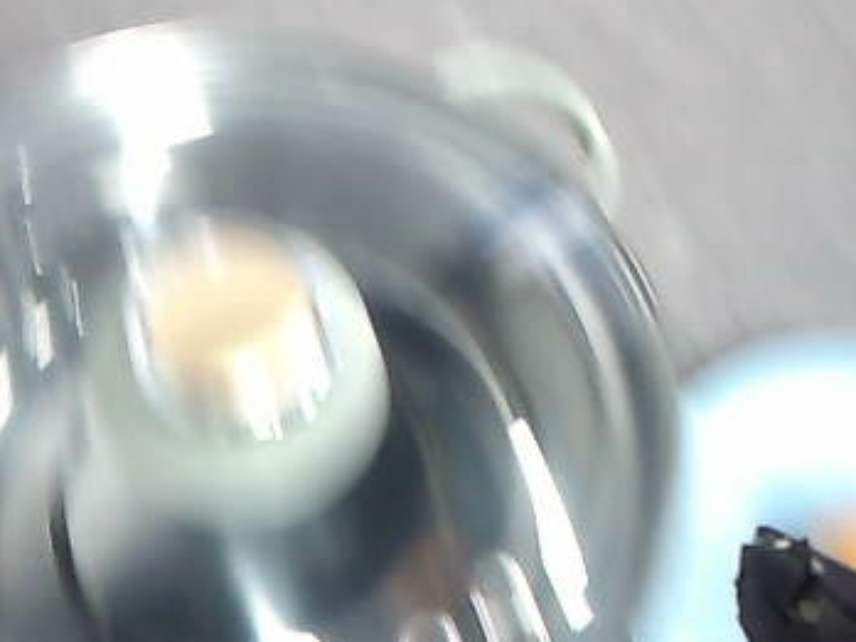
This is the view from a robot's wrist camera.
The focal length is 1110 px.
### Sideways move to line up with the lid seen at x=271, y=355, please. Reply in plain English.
22 mm to the left, more or less.

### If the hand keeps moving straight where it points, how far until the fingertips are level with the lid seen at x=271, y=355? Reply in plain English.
116 mm or so.

